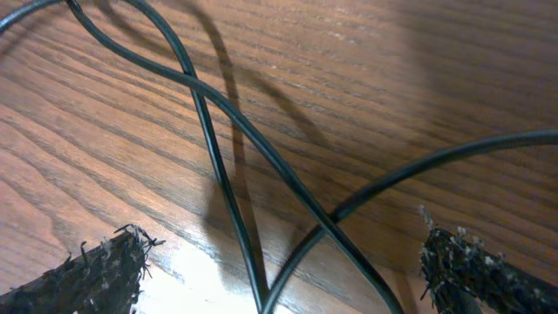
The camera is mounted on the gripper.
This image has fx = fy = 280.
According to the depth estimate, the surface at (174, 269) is 130 millimetres from the camera.
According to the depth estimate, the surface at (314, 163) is 125 millimetres from the camera.
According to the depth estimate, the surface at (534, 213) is 111 millimetres from the camera.
